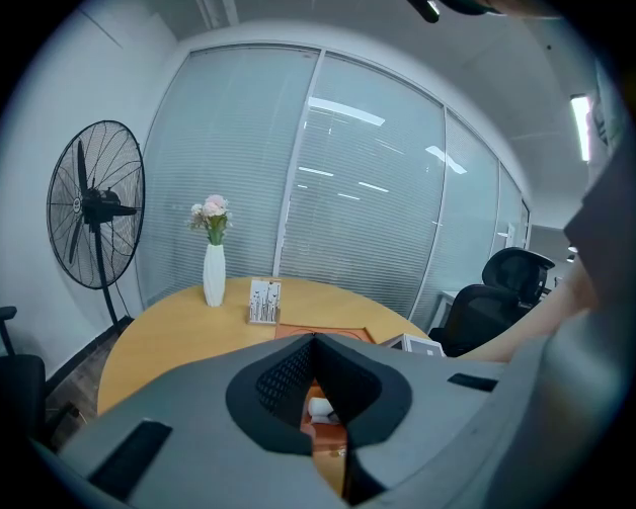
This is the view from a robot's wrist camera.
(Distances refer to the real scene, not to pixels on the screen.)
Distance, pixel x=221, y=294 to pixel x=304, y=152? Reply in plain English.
Around 85.0cm.

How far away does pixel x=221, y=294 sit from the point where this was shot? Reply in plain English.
The camera is 48.0cm from pixel x=221, y=294.

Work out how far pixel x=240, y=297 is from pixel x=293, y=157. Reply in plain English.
roughly 78.9cm

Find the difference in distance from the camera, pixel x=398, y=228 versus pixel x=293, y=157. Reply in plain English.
19.8cm more distance.

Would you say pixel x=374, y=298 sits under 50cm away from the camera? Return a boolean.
false

